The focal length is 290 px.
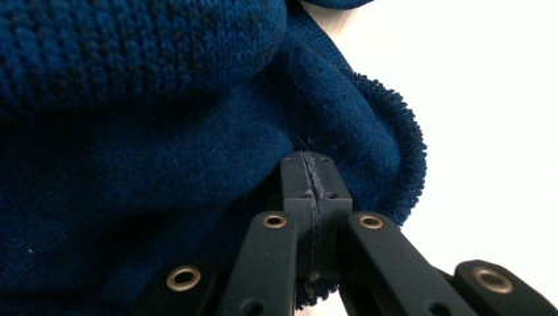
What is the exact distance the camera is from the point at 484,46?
6.27 inches

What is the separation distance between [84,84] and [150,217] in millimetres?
42

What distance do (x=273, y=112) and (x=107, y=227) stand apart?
6.5 centimetres

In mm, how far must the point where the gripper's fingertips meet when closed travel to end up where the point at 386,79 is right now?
70

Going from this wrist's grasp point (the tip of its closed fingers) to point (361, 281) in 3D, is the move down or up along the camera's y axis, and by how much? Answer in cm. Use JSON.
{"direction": "down", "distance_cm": 2.1}

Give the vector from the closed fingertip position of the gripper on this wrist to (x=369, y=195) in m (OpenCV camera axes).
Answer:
(0.022, 0.006, -0.012)

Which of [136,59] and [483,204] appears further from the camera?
[483,204]

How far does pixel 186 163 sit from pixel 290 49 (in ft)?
0.183

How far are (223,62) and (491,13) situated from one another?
0.565ft

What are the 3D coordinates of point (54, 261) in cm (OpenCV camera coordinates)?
(-6.4, 2.9, 8.0)

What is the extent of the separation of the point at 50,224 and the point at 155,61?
5.5 centimetres

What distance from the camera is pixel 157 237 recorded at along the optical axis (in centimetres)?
8.7

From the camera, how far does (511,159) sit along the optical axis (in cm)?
14.5

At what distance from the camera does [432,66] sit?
149mm

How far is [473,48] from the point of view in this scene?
0.517 ft

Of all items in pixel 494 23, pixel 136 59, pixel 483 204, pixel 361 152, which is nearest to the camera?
pixel 136 59

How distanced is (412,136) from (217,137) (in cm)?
6.9

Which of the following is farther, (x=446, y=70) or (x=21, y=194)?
(x=446, y=70)

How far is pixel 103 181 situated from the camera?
8.0 cm

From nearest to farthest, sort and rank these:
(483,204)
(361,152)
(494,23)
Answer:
(361,152), (483,204), (494,23)

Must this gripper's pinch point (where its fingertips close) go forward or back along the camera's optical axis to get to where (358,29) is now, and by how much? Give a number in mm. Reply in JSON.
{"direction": "forward", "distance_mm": 33}

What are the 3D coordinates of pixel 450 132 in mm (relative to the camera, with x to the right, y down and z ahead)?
(86, -13, 143)

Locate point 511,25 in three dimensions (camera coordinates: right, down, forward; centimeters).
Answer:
(13.6, -7.8, 16.7)

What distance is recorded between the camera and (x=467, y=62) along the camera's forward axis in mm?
154

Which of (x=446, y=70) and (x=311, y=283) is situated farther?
(x=446, y=70)

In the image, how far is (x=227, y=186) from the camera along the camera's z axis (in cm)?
8.7

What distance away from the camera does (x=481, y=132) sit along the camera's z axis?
0.146 meters
